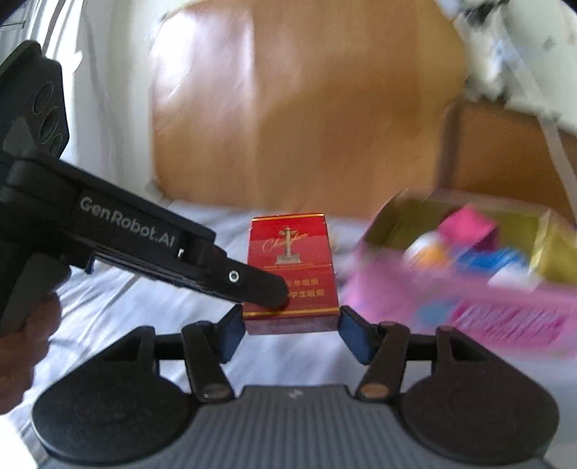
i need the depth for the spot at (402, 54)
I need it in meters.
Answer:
0.353m
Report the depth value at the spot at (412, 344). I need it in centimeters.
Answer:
8.2cm
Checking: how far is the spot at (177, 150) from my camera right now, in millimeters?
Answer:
605mm
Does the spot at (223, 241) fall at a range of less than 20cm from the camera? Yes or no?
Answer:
no
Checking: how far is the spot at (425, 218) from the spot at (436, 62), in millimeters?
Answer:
292mm
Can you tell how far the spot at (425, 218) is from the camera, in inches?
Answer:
17.6in
